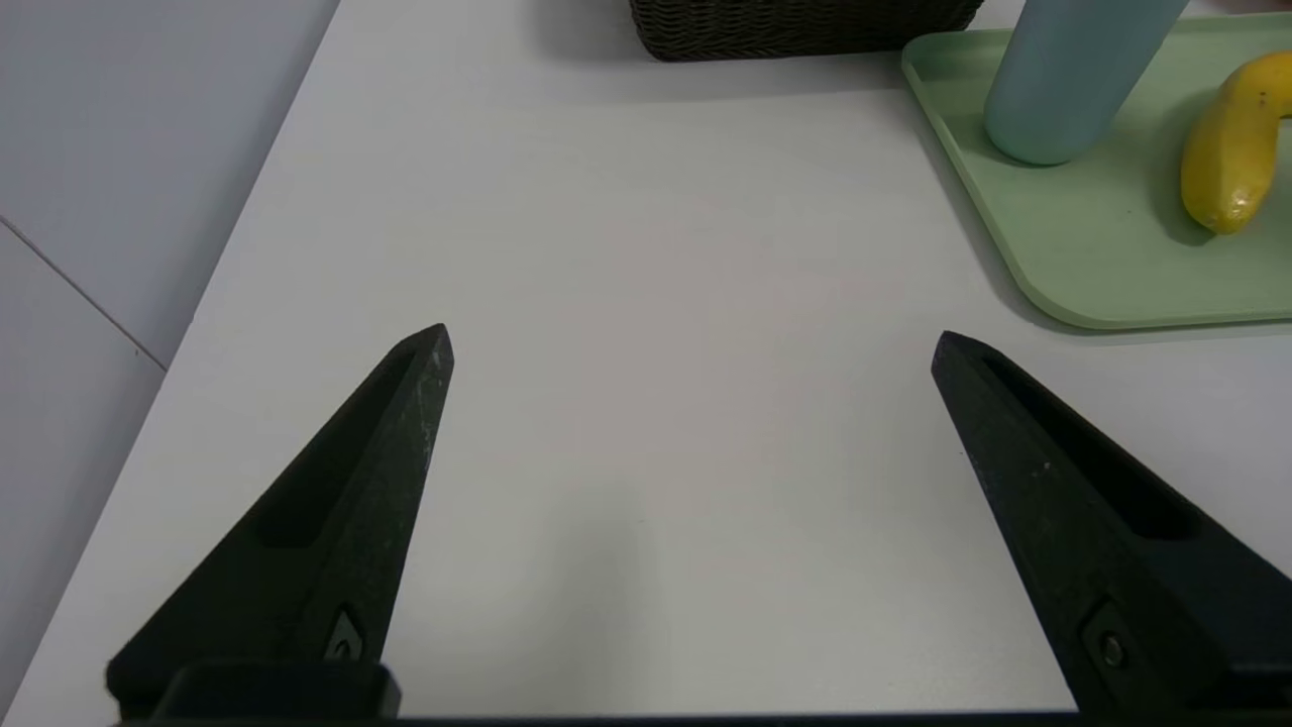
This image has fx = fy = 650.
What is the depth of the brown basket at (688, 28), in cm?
46.2
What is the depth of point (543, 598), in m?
0.249
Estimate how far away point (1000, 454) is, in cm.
10.3
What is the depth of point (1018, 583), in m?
0.245
